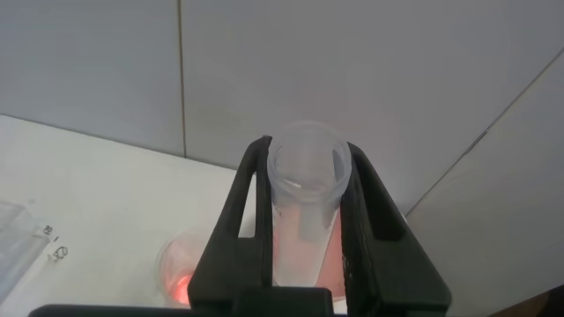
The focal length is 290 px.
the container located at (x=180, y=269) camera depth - 35.3 cm
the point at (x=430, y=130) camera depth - 38.2 cm
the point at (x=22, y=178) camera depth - 39.6 cm
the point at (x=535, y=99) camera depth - 32.9 cm
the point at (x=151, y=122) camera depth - 43.6 cm
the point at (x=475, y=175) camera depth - 42.0 cm
